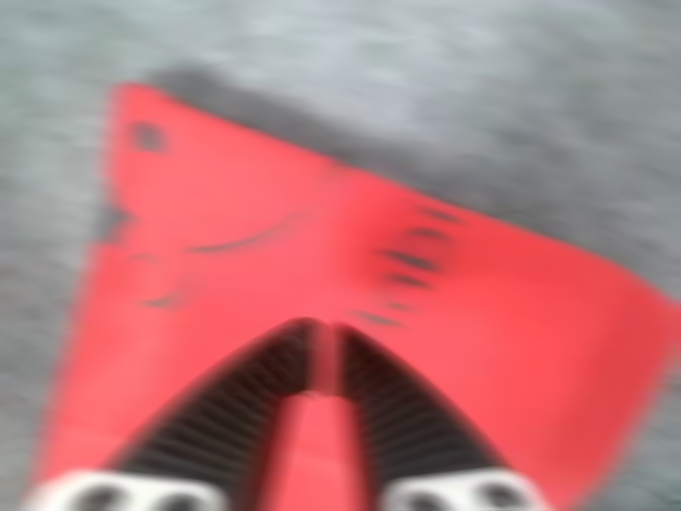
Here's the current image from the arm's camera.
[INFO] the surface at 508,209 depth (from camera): 15.4 cm
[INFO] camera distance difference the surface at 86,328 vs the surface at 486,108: 2.3 cm
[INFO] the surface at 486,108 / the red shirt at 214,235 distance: 9.3 cm
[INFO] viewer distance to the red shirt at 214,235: 15.5 cm
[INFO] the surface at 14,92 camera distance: 14.2 cm
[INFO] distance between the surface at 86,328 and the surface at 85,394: 2.4 cm
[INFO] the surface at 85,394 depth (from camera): 17.0 cm
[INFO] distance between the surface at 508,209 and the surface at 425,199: 2.7 cm
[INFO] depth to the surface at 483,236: 15.6 cm
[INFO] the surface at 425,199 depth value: 15.2 cm
